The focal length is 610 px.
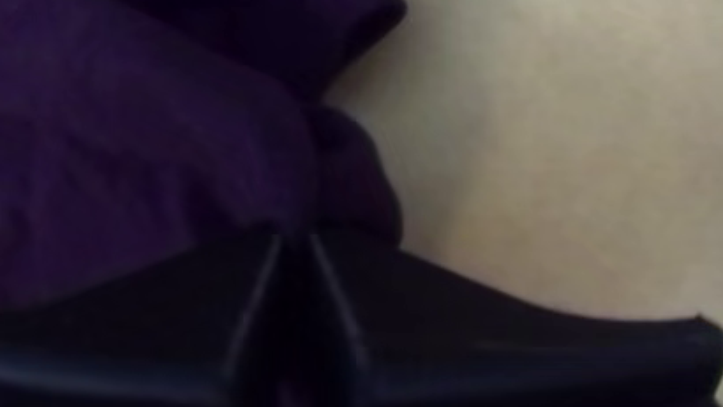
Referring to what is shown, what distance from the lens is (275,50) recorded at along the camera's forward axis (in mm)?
168

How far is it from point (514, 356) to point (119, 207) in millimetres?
158

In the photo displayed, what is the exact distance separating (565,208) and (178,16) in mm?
132

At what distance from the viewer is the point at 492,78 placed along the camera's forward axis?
18.3 cm

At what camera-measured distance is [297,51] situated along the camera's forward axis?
0.543 feet

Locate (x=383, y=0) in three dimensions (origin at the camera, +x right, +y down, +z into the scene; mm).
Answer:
(6, -53, 154)

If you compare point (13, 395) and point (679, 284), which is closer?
point (13, 395)

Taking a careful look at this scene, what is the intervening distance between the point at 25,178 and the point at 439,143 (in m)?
0.14

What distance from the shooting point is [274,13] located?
0.16 m

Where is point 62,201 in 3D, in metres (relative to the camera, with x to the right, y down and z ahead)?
(-0.098, 0.003, 0.184)

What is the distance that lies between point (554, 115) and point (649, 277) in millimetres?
60

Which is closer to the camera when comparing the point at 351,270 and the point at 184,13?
the point at 351,270

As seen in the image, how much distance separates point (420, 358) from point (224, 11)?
0.490ft

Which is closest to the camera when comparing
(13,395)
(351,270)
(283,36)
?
(13,395)

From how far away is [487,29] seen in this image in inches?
7.22

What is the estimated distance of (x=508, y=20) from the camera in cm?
18.2

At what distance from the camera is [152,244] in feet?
0.57

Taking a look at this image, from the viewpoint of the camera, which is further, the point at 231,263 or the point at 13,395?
the point at 231,263

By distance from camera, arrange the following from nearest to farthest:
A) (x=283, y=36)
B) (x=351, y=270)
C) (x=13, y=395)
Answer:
1. (x=13, y=395)
2. (x=351, y=270)
3. (x=283, y=36)

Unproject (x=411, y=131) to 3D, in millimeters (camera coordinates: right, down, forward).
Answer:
(16, -22, 189)

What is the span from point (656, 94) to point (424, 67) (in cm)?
7.6

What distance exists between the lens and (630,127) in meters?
0.17

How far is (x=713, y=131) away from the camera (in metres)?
0.17
